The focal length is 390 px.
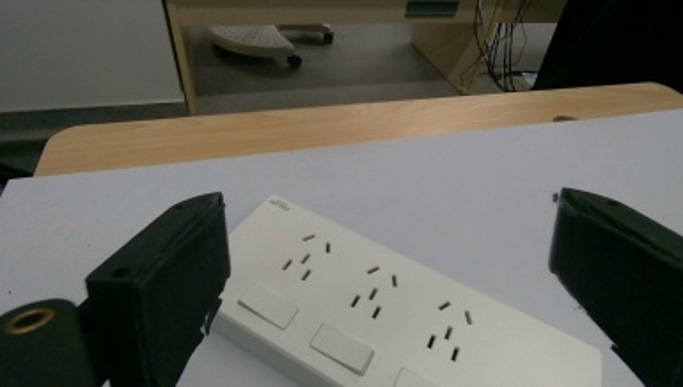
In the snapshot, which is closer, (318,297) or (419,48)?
(318,297)

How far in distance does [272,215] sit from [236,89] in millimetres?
1470

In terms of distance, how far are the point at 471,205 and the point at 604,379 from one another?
141 mm

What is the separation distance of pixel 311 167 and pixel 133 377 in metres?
0.266

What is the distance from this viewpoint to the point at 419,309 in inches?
8.23

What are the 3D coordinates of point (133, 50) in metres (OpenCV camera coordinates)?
(-0.642, -0.442, 1.191)

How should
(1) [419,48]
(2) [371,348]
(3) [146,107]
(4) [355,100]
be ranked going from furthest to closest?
(1) [419,48] > (4) [355,100] > (3) [146,107] > (2) [371,348]

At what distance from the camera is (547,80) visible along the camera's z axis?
1.433m

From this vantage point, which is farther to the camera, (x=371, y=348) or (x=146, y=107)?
(x=146, y=107)

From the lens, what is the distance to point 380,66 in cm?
187.3

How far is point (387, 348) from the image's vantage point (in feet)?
0.630

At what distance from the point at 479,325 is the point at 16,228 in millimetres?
293

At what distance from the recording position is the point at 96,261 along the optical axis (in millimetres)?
240

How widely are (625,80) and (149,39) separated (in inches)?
59.28

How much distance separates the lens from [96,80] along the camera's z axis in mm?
1226

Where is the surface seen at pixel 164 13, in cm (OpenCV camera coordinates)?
(-53.2, -54.1, 115.1)

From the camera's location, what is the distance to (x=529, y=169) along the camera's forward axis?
1.147 feet

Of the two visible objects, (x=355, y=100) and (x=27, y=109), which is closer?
(x=27, y=109)

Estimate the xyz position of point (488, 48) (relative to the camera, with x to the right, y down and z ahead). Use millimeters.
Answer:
(620, -608, 1589)

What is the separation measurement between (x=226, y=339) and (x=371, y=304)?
0.269 ft

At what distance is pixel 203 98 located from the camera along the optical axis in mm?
1521

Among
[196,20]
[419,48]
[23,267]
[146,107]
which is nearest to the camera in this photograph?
[23,267]

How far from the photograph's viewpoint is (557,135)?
0.396m
